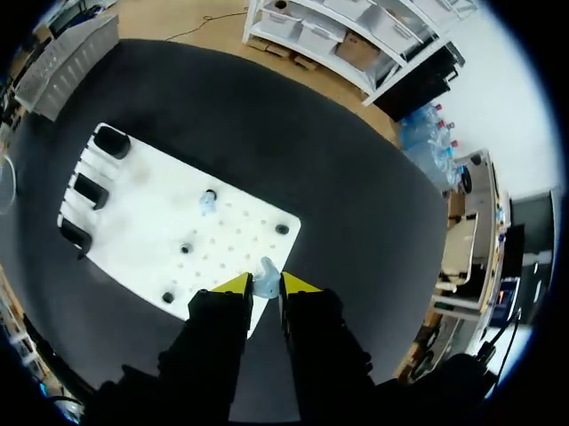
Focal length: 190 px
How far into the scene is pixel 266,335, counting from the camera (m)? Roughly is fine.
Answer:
0.19 m
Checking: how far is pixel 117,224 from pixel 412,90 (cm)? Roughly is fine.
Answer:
174 cm
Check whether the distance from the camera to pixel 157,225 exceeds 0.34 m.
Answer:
no
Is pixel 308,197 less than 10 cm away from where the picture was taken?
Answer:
no
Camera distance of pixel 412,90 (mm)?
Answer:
936 mm
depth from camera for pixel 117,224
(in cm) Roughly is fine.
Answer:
15 cm
